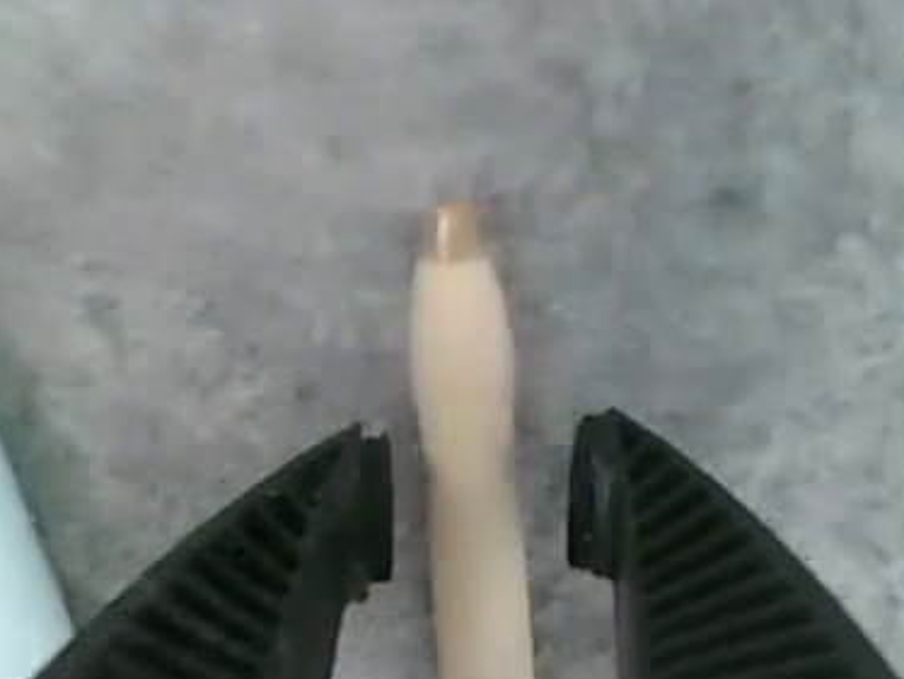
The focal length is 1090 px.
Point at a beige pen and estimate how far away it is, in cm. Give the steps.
Pixel: (460, 334)
Opposite edges: (430, 560), (522, 554)
Span in pixels = sqrt((522 - 430)^2 + (560 - 554)^2) = 92 px
Real span: about 1.0 cm
Distance = focal length * real span / span in pixels = 1090 * 1.0 / 92 = 11.8 cm
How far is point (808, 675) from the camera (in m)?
0.09
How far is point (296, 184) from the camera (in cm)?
11.4
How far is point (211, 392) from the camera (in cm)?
12.1
